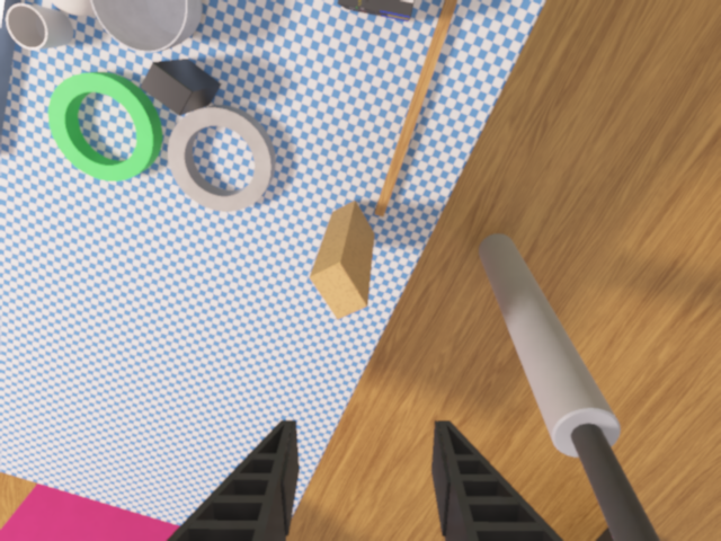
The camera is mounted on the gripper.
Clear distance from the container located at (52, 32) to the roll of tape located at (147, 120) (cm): 2.9
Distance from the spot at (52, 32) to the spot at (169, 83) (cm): 13.8
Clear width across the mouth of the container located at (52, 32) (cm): 3.5
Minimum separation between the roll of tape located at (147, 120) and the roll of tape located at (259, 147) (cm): 1.6
